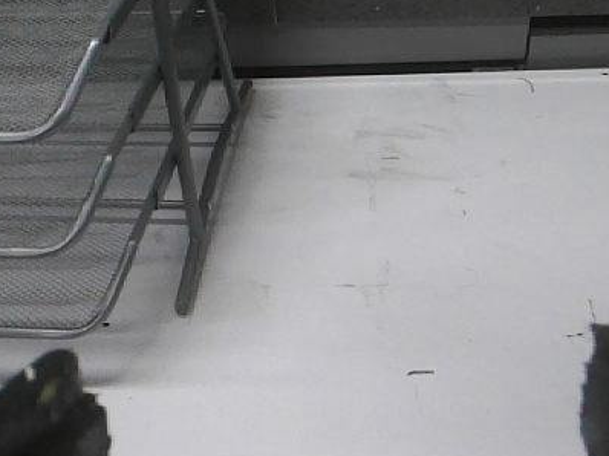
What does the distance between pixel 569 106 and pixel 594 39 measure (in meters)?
0.074

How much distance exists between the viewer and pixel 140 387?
0.449 m

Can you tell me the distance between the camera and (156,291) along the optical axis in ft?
1.666

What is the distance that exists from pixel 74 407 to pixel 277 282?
0.396 m

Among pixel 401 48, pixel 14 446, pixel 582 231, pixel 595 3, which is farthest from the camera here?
pixel 401 48

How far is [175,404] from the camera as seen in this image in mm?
438

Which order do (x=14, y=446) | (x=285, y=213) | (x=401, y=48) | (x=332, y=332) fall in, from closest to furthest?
(x=14, y=446)
(x=332, y=332)
(x=285, y=213)
(x=401, y=48)

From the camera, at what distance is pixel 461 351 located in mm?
451

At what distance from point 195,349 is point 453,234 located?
0.195 metres

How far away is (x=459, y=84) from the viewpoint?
0.675 metres

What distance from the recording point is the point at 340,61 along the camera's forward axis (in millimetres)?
692

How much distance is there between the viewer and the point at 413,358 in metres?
0.449

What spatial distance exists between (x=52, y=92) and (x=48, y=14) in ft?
0.348

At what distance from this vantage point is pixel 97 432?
0.410 feet

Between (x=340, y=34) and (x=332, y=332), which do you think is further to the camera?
(x=340, y=34)

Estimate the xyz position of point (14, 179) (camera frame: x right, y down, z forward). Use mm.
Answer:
(-226, -38, 595)

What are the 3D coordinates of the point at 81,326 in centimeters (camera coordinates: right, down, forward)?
(-12.3, 5.4, 42.6)

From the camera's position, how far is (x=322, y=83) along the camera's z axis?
0.695m

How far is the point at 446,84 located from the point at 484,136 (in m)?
0.087

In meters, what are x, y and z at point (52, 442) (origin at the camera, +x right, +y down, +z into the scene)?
(-0.033, 0.028, 0.103)

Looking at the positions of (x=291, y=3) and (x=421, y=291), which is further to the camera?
(x=291, y=3)

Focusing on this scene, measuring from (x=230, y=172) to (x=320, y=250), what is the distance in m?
0.120
